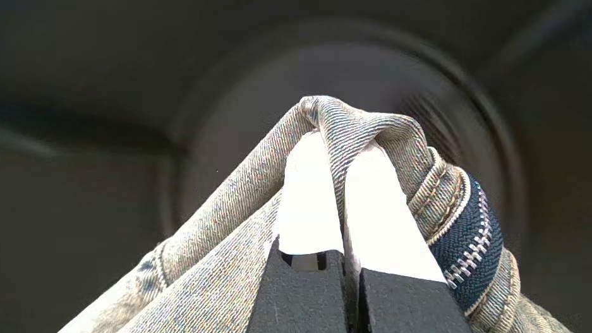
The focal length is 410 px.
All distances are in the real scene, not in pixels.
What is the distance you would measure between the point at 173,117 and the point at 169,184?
13.3 centimetres

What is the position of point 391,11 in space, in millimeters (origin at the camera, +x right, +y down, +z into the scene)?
(153, -250, 657)

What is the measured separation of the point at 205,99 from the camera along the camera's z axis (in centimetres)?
80.0

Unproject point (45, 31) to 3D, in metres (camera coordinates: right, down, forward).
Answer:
(-0.351, -0.189, 0.574)

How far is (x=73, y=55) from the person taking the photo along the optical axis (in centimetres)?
61.5

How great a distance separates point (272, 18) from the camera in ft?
2.317

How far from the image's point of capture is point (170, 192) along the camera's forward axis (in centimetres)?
82.3

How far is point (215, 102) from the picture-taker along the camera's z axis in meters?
0.811

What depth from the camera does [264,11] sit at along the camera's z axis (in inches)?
27.42

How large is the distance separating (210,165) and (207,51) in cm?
23.5

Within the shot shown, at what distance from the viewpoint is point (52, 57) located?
0.602 m

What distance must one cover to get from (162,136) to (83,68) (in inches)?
7.67

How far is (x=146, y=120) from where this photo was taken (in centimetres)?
75.8

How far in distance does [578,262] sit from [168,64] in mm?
726

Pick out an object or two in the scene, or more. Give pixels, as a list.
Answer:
- dark zipper (472, 239)
- dark drum (83, 88)
